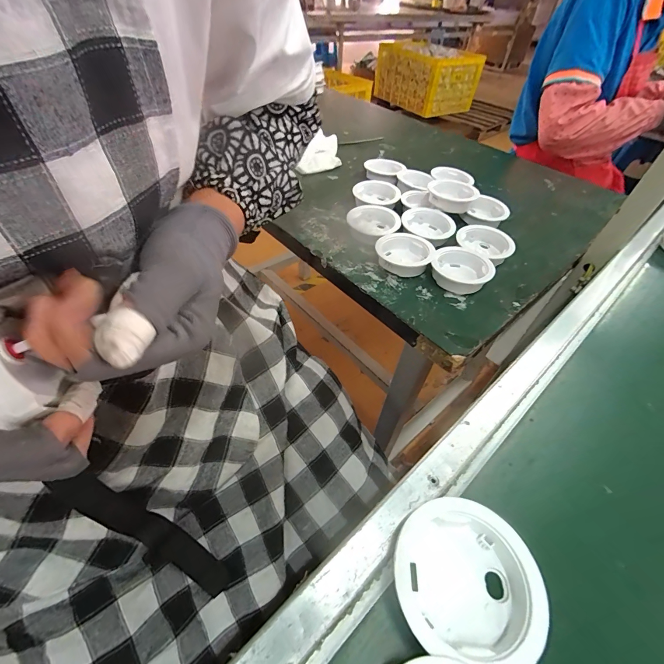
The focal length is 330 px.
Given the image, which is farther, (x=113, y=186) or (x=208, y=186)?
(x=208, y=186)

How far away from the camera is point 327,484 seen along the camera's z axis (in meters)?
0.36

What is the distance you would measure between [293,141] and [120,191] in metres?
0.19

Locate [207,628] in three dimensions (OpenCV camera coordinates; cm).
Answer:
(-11.5, 27.5, 30.4)

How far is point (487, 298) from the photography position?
390 millimetres

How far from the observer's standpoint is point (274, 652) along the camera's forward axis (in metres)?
0.15

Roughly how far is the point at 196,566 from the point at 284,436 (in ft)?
0.46

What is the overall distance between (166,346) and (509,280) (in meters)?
0.39

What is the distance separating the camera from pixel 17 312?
18.4cm

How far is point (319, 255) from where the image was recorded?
0.42m

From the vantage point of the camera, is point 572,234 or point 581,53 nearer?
point 572,234

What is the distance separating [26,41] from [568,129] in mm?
926

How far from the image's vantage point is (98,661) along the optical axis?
24.8 centimetres

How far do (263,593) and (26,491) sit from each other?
226mm

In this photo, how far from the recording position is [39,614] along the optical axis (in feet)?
0.81

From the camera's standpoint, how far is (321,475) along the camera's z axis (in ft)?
1.18

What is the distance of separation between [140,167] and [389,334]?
117.0 centimetres

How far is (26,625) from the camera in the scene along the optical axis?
9.47 inches

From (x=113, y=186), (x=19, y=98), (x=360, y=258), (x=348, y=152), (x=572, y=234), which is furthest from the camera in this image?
(x=348, y=152)

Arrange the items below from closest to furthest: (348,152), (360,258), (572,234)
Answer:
1. (360,258)
2. (572,234)
3. (348,152)

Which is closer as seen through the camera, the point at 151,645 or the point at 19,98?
the point at 19,98

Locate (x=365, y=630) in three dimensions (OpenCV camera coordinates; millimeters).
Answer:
(17, 153, 167)

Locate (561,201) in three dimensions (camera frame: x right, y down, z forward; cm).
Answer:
(41.1, -23.4, 58.5)
